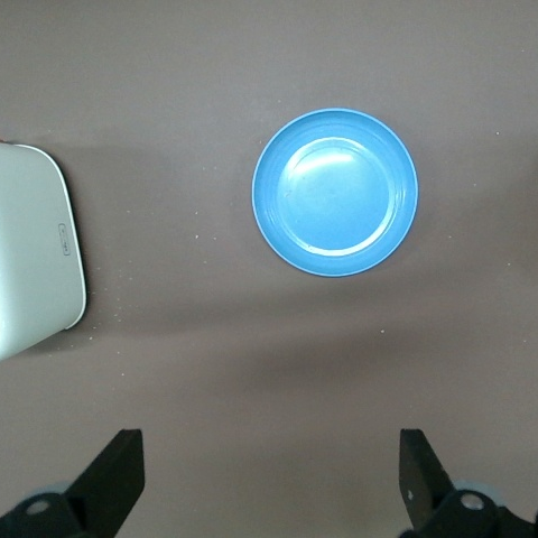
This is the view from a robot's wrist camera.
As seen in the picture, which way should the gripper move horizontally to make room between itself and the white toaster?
right
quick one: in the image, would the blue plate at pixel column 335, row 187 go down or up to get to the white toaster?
down
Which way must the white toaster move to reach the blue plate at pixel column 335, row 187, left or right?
right
